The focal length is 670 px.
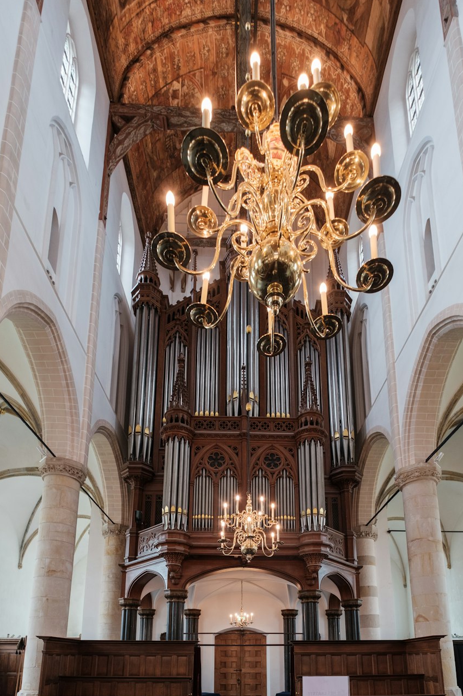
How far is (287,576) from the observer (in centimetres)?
1635

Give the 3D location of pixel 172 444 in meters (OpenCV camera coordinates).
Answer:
(-1.53, 2.50, 17.30)

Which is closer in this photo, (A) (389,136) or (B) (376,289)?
(B) (376,289)

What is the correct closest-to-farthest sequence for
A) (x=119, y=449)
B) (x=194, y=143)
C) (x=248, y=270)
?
(x=194, y=143) → (x=248, y=270) → (x=119, y=449)

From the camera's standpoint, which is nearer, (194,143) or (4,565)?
(194,143)

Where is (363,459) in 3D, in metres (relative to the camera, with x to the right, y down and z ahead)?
(3.66, 3.10, 18.53)

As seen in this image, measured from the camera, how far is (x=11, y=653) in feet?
70.6

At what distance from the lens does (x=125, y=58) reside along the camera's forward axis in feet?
61.0

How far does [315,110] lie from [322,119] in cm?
12

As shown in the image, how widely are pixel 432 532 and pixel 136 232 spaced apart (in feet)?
46.1

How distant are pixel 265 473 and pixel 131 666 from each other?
20.6 ft

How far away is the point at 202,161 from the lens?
657cm

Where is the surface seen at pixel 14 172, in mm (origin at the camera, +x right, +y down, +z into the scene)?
(-3296, -2672, 10386)

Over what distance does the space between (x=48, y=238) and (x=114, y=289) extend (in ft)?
21.0

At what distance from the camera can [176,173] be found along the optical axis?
954 inches

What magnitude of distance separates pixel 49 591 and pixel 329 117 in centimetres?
1042

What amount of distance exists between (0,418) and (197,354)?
5.87 metres

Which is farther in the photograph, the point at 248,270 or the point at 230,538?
the point at 230,538

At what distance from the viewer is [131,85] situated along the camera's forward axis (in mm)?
19407

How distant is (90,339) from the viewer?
1558 cm

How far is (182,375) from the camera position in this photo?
1822cm

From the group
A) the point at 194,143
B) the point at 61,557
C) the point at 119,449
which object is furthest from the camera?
the point at 119,449

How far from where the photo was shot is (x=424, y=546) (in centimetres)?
1312
